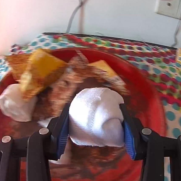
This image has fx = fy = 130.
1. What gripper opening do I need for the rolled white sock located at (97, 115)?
0.04 m
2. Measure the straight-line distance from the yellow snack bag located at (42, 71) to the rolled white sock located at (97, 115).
0.17 m
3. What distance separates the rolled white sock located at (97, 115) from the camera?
0.09 m
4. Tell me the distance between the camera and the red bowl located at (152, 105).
0.22 m
